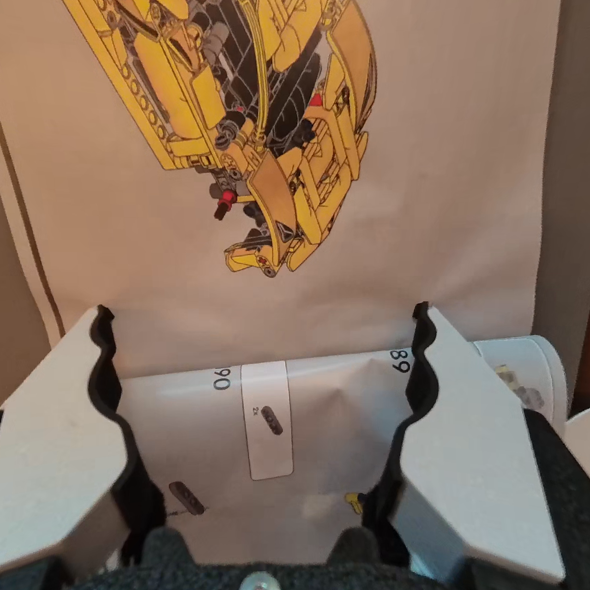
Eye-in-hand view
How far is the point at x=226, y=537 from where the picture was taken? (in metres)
0.137 metres.
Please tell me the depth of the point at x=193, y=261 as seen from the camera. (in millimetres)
132 millimetres.
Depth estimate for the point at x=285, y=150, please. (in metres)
0.134 metres.
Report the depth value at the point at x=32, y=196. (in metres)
0.126 metres.
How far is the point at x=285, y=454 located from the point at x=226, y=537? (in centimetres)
4.6 centimetres.
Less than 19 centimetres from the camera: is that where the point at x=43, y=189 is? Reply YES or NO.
YES.
